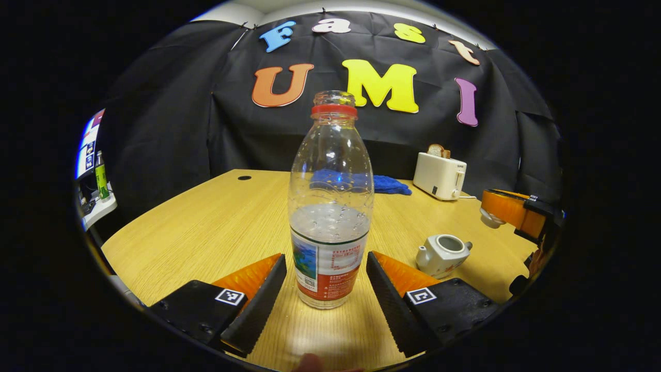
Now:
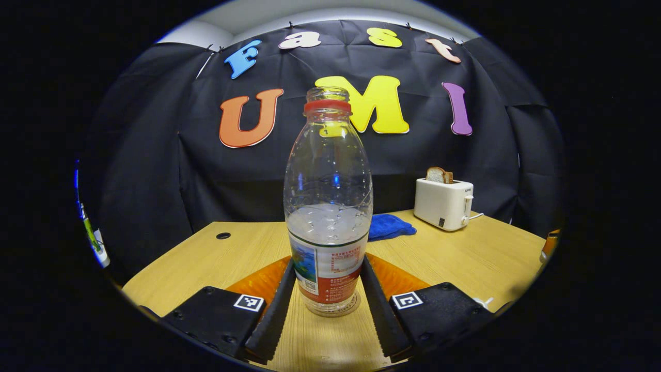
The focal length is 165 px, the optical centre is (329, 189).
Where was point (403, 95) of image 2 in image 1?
[417, 82]
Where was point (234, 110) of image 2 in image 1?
[267, 77]
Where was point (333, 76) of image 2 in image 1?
[358, 59]
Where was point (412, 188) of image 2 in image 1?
[413, 159]
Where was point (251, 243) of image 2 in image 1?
[270, 183]
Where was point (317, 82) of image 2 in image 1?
[344, 63]
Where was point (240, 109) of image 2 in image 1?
[274, 77]
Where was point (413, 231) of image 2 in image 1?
[409, 192]
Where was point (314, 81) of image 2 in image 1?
[341, 62]
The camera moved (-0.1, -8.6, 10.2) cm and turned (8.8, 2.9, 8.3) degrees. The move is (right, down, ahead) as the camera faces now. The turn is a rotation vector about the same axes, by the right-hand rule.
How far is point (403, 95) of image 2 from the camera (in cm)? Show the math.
Match in image 1: (417, 82)
Lens distortion: too large to triangulate
Depth ≈ 51.0 cm
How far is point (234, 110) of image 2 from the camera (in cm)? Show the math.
Match in image 1: (267, 77)
Lens distortion: too large to triangulate
Depth ≈ 53.3 cm
